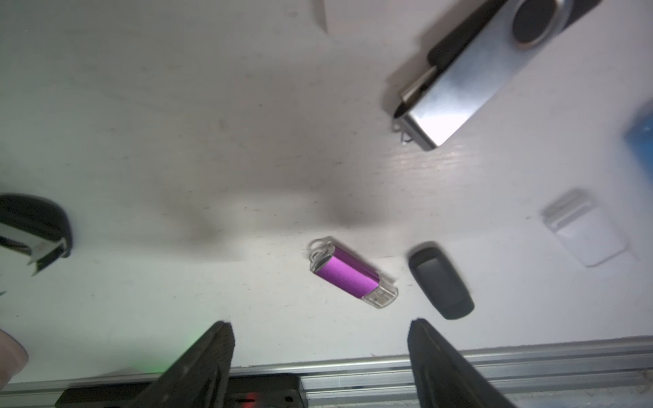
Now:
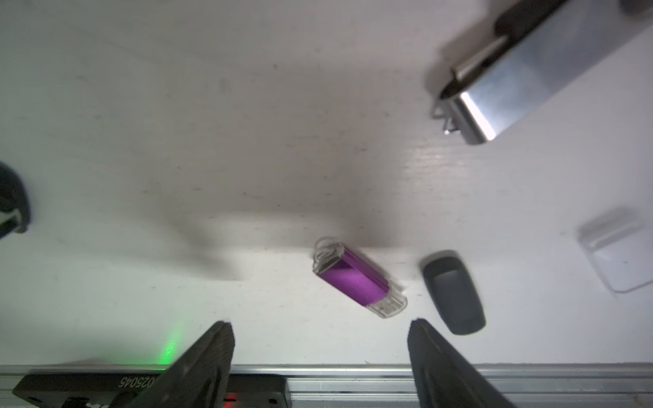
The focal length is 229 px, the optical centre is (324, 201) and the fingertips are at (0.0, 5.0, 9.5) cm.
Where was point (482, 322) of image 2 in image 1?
[470, 306]
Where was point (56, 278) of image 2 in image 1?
[92, 295]
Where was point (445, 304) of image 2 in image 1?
[432, 290]
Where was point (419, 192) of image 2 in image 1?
[393, 193]
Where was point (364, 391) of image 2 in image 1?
[375, 385]
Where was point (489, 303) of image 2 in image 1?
[475, 287]
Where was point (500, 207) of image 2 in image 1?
[465, 199]
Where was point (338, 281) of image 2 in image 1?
[333, 276]
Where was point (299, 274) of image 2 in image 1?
[299, 274]
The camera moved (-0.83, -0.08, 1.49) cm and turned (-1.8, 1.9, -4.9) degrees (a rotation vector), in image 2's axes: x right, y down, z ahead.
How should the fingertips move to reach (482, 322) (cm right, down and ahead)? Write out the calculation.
In image 1: (470, 306)
Lens distortion: small
With the camera's turn undone = (470, 306) rotated by (1.8, -1.9, 4.9) degrees = (449, 307)
Disparity in x = 449 - 482 = -33 px
Pixels from centre = 449 - 324 = 125 px
Depth = (focal length × move right - pixels from centre × move ahead) / disparity = (229 × (-0.83) - 125 × 1.49) / (-33) = (-190.07 - 186.25) / (-33) = -376.32 / (-33) = 11.4 cm
Right of the camera ≈ 7.9 cm
Down from the camera ≈ 5.7 cm
From the fingertips = (right, down, depth) - fingertips = (7.9, 5.7, 11.4) - (0.0, 5.0, 9.5) = (7.9, 0.7, 1.9) cm
Between the fingers? no
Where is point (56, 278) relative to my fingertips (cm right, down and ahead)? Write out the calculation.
In image 1: (92, 295)
Lens distortion: small
With the camera's turn undone = (92, 295) rotated by (1.8, -1.9, 4.9) degrees = (72, 269)
Disparity in x = 72 - 56 = 16 px
Pixels from centre = 72 - 324 = -252 px
Depth = (focal length × move right - pixels from centre × move ahead) / disparity = (229 × (-0.83) - (-252) × 1.49) / 16 = (-190.07 - (-375.48)) / 16 = 185.41 / 16 = 11.6 cm
Right of the camera ≈ -13.6 cm
Down from the camera ≈ 3.7 cm
From the fingertips = (right, down, depth) - fingertips = (-13.6, 3.7, 11.6) - (0.0, 5.0, 9.5) = (-13.6, -1.3, 2.1) cm
Between the fingers? no
